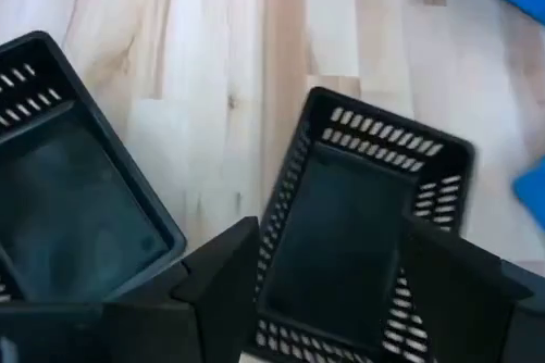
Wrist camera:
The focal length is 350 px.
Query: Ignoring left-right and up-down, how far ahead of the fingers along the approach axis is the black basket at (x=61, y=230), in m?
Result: About 0.104 m along the axis.
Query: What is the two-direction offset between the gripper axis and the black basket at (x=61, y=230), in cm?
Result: Move 16.4 cm left and 6.0 cm down.
